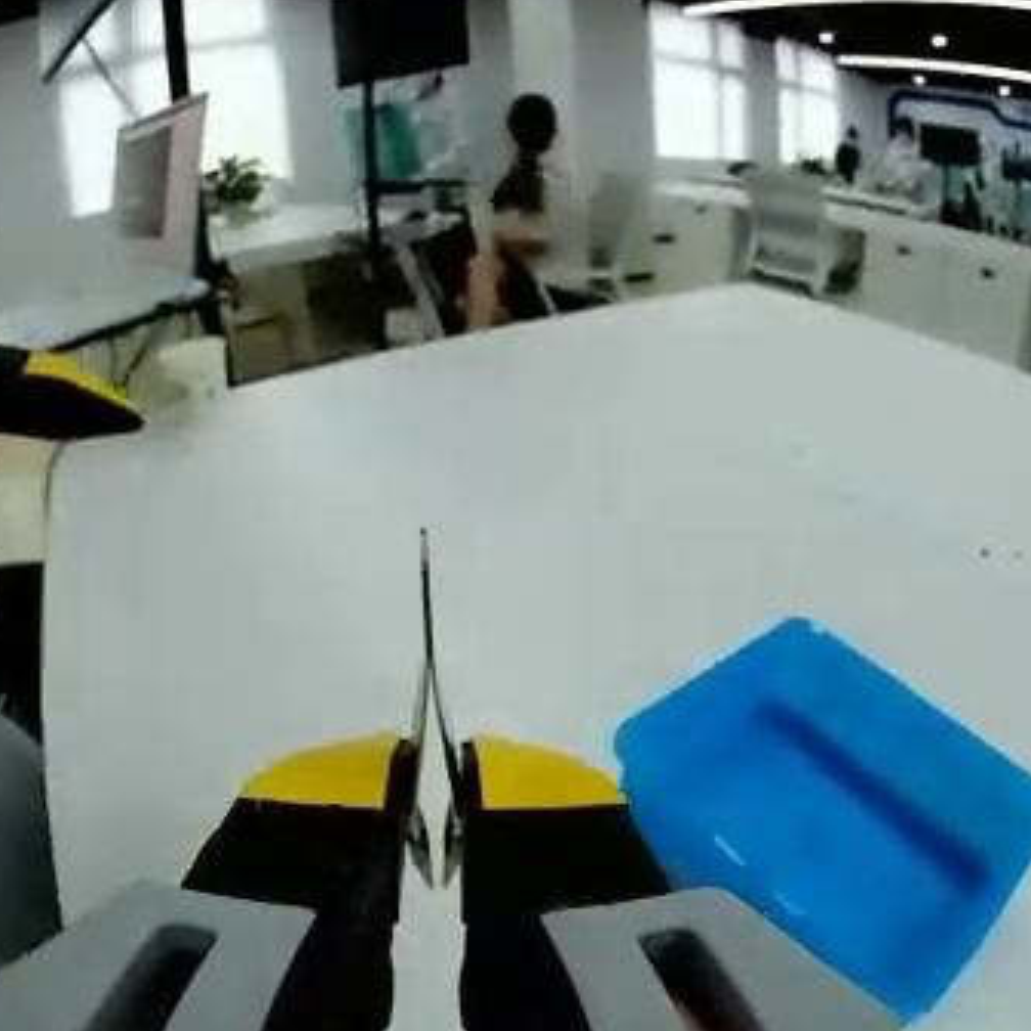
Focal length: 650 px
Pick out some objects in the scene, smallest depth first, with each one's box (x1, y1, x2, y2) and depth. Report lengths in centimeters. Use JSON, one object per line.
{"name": "computer monitor", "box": [110, 95, 206, 273], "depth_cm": 76.6}
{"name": "white cabinet", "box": [856, 230, 951, 334], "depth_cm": 206.5}
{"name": "white office chair", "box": [534, 172, 651, 304], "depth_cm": 232.8}
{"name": "white office chair", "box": [746, 169, 832, 298], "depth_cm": 257.3}
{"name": "green potted plant", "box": [203, 156, 267, 221], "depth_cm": 292.1}
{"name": "white cabinet", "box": [654, 196, 739, 292], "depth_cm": 310.1}

